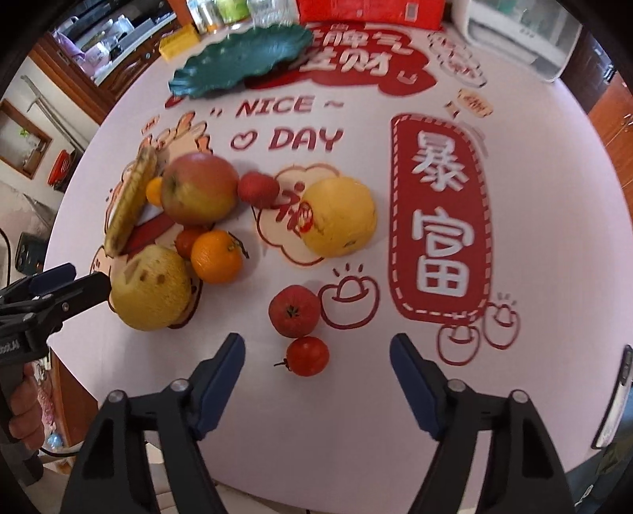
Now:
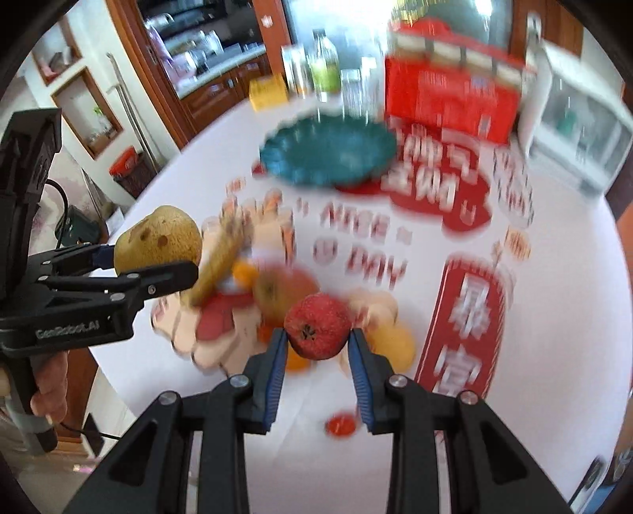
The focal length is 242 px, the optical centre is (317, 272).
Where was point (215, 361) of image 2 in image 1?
hidden
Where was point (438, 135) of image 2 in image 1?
[361, 27]
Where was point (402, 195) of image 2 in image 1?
[325, 71]
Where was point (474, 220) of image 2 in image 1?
[416, 83]
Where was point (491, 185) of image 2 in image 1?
[429, 57]
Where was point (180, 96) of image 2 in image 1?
[98, 83]
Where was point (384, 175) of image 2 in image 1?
[303, 65]
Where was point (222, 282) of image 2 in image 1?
[140, 214]
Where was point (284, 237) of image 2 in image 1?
[199, 146]
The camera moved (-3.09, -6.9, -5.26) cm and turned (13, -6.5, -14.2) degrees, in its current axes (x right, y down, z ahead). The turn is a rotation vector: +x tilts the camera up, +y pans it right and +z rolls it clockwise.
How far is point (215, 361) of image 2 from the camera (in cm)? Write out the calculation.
Same point in image 1: hidden, so can't triangulate
Depth ≈ 25.7 cm
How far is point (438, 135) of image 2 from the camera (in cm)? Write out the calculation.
Same point in image 1: (361, 27)
Lens distortion: too large to triangulate
Depth ≈ 39.8 cm
